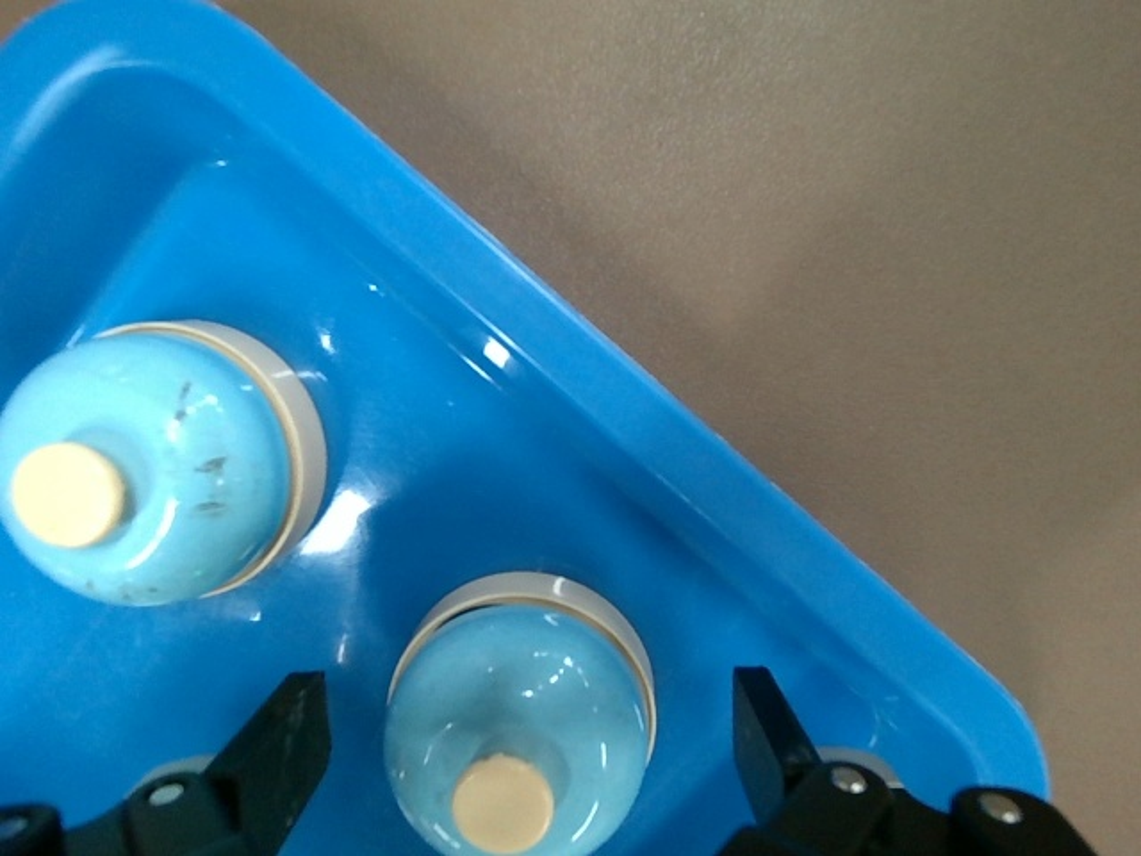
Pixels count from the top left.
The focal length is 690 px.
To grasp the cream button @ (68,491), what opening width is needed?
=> 2.0 centimeters
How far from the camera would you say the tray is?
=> 15.7 centimeters
